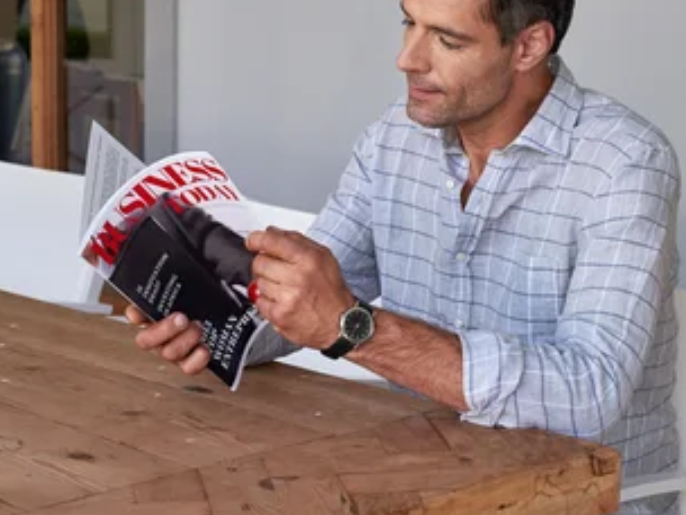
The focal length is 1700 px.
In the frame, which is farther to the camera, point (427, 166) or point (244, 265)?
point (427, 166)

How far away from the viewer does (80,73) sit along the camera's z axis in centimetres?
493

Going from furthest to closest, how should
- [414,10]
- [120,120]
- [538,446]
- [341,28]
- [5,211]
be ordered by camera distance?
1. [120,120]
2. [341,28]
3. [5,211]
4. [414,10]
5. [538,446]

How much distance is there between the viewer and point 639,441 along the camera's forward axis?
2.09m

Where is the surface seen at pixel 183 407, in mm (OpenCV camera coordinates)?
(-178, 167, 1902)

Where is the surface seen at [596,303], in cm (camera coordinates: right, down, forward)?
(29, 5, 191)

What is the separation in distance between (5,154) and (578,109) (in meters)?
3.58

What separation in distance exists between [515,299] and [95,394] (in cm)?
54

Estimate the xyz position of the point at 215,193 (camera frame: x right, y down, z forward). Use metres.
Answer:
(-0.14, -0.07, 1.88)

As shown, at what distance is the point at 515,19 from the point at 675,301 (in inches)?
16.9

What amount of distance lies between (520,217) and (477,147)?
0.13m

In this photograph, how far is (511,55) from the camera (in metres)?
2.09

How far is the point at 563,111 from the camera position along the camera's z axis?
2088 mm

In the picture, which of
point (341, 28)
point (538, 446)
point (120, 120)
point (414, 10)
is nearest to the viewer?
point (538, 446)

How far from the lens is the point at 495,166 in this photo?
210 centimetres

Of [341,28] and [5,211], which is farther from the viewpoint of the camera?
[341,28]

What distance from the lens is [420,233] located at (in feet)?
7.43

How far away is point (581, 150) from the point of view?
2.06 meters

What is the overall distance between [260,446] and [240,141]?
251 centimetres

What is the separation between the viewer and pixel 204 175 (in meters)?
1.88

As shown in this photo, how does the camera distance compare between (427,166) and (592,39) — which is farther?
(592,39)

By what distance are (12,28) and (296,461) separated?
12.5 ft

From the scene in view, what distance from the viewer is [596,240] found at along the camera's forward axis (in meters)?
1.96
